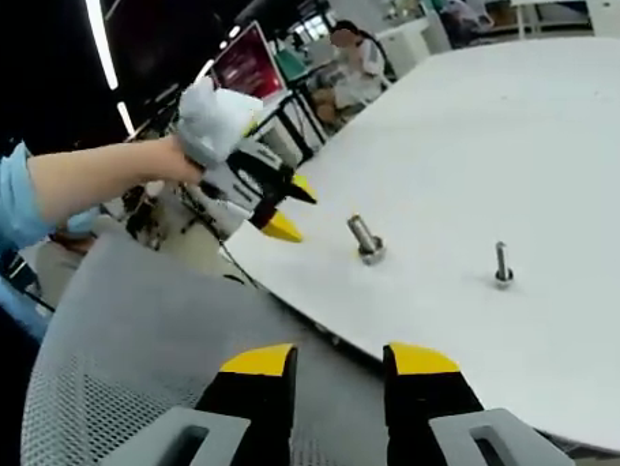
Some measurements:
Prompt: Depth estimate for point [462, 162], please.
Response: Approx. 415 mm

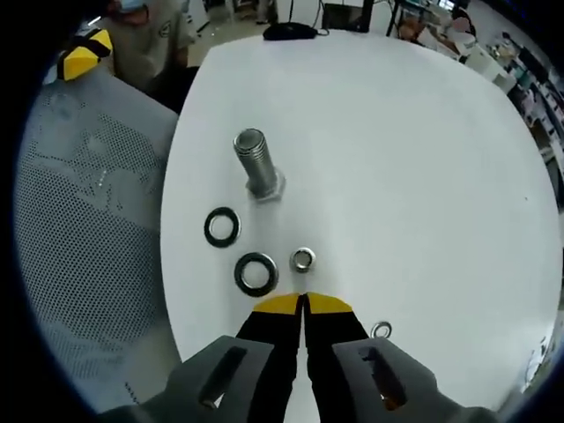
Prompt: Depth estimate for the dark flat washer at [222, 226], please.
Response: Approx. 162 mm

